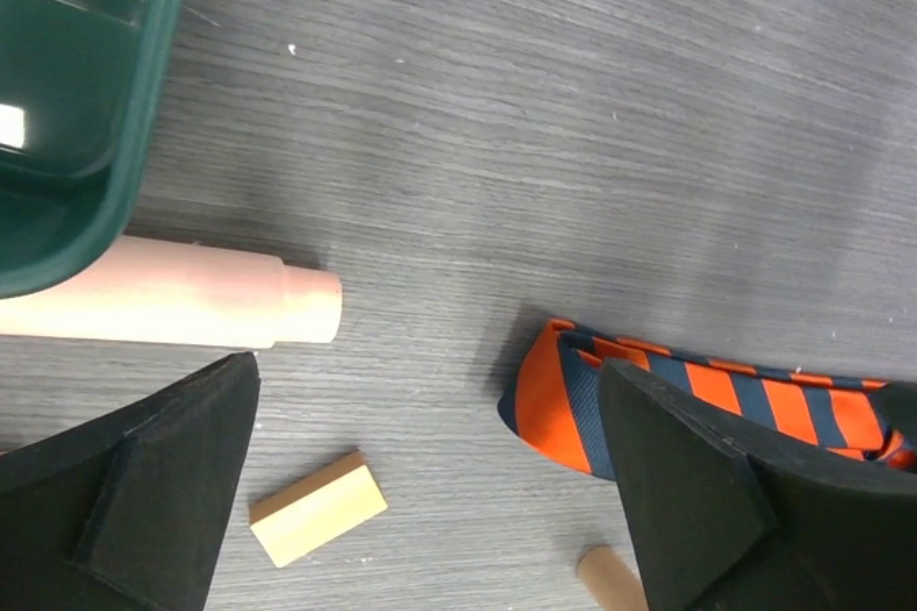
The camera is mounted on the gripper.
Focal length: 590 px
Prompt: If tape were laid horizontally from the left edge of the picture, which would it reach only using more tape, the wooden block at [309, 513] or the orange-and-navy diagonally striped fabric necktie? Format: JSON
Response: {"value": "the orange-and-navy diagonally striped fabric necktie"}

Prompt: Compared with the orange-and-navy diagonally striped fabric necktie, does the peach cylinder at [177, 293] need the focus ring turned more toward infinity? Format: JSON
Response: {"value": "no"}

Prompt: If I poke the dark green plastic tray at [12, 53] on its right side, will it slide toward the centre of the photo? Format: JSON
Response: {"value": "no"}

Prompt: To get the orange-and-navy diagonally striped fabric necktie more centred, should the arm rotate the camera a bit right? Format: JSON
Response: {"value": "yes"}

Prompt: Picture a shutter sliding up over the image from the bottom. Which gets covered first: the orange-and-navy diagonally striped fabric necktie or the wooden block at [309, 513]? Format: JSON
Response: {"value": "the wooden block"}

